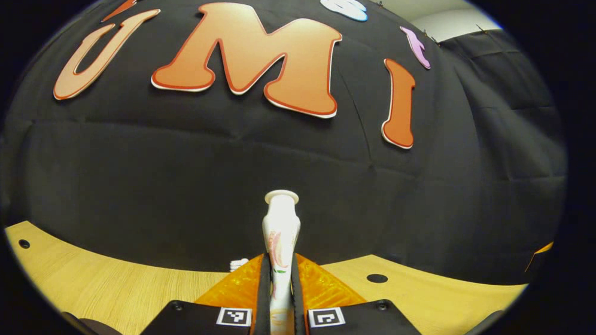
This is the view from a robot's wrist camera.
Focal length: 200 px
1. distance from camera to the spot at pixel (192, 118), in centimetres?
31
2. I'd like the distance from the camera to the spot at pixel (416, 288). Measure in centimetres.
33
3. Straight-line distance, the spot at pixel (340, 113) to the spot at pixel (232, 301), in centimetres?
47
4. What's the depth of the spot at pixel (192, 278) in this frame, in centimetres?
30
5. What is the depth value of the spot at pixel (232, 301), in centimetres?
7
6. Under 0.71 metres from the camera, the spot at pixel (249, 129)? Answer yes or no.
yes
